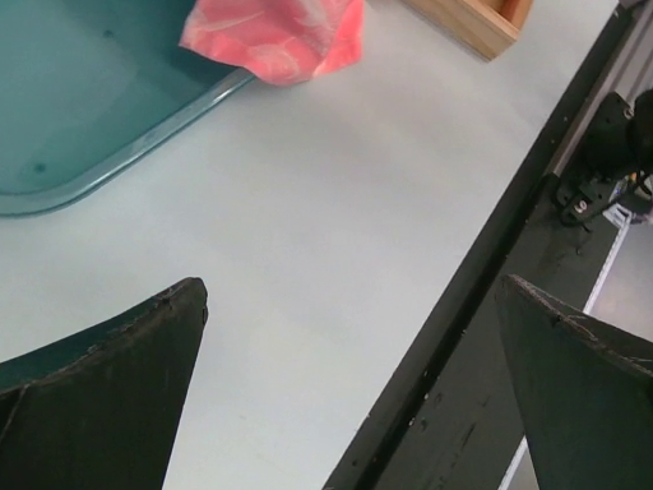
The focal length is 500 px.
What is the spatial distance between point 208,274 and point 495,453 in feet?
1.10

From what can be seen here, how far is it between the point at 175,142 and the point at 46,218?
121 mm

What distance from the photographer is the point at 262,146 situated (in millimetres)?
471

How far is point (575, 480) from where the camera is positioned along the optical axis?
95 millimetres

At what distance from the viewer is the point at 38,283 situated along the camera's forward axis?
39.9 cm

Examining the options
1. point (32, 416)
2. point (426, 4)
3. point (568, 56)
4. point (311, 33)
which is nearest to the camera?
point (32, 416)

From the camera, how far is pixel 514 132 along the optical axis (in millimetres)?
573

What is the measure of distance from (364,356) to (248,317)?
11.6cm

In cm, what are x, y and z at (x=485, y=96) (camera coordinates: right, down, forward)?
(18.7, -17.6, 56.7)

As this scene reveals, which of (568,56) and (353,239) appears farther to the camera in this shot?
(568,56)

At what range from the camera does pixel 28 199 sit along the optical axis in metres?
0.33

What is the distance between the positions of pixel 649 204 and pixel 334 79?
43.9cm

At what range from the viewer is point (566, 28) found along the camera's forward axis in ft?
2.07

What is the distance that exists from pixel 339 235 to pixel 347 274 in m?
0.04

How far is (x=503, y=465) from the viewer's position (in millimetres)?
496

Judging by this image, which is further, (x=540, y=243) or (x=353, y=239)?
(x=540, y=243)

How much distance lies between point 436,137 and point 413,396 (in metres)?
0.27

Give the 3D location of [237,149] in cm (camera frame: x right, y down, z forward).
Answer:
(-8.2, -8.9, 46.3)

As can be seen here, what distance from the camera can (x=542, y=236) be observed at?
55.7cm

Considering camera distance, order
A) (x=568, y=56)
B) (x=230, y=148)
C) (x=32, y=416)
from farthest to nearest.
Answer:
(x=568, y=56) → (x=230, y=148) → (x=32, y=416)

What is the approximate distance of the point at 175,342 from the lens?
0.13 m

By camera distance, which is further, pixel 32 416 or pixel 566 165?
pixel 566 165

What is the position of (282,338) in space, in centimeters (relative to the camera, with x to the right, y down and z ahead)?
(-3.9, 8.3, 45.1)
